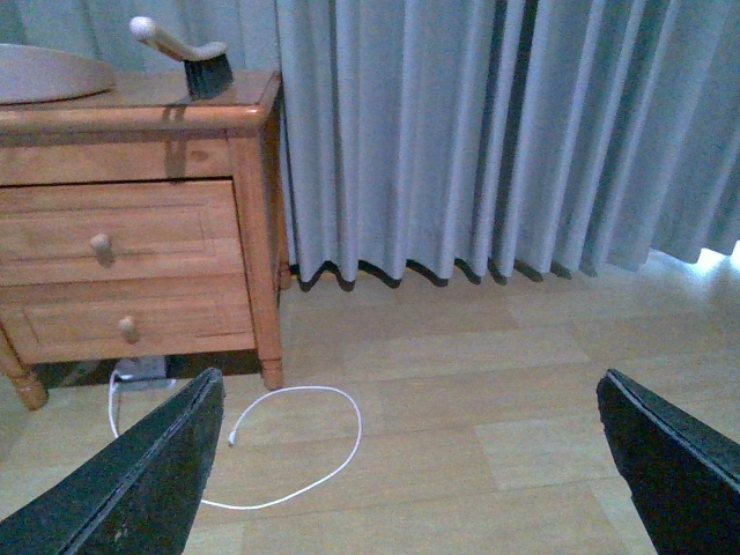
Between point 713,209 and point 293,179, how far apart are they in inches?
39.58

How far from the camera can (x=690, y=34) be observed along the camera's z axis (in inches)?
35.54

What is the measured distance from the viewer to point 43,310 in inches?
27.70

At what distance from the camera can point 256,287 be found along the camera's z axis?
0.72 meters

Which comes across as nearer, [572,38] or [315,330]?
[572,38]

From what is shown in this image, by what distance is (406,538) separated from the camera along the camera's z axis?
63.6cm

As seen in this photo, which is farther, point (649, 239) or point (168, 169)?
point (649, 239)

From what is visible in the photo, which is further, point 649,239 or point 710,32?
point 649,239

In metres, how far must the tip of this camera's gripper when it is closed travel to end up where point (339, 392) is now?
0.81

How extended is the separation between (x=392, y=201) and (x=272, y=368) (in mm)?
456

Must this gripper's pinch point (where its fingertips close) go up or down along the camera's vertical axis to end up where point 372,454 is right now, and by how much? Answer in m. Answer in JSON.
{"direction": "down", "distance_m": 0.262}

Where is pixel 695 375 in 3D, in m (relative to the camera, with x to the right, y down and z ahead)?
(0.660, 0.186, 0.924)

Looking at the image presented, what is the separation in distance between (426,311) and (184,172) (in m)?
0.67

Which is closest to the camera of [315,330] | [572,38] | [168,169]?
[168,169]

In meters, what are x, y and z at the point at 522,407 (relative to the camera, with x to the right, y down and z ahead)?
(0.282, 0.230, 0.851)

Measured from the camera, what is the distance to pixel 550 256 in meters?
1.11

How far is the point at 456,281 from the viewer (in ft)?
4.02

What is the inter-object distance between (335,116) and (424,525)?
74.8cm

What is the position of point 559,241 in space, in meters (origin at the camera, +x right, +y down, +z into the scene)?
(0.463, -0.103, 1.123)

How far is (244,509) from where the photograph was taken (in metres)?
0.67

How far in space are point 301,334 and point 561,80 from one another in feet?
2.51

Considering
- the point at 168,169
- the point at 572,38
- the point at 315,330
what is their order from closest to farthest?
1. the point at 168,169
2. the point at 572,38
3. the point at 315,330

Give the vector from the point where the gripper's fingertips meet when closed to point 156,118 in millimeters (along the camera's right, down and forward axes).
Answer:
(-270, -226, 462)

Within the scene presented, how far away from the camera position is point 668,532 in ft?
0.26

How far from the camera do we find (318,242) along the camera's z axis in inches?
41.81

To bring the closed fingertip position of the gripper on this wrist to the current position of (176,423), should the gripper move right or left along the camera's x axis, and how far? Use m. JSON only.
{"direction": "left", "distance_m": 0.042}

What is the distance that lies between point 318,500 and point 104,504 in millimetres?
689
